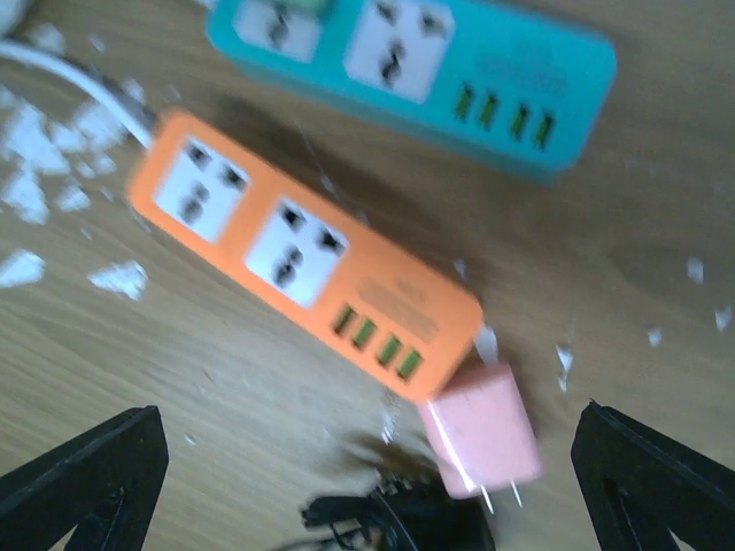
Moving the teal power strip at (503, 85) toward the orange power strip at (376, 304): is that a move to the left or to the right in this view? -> left
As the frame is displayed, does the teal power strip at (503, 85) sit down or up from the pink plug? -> up
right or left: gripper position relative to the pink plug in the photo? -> left
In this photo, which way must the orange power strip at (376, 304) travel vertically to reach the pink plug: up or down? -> down
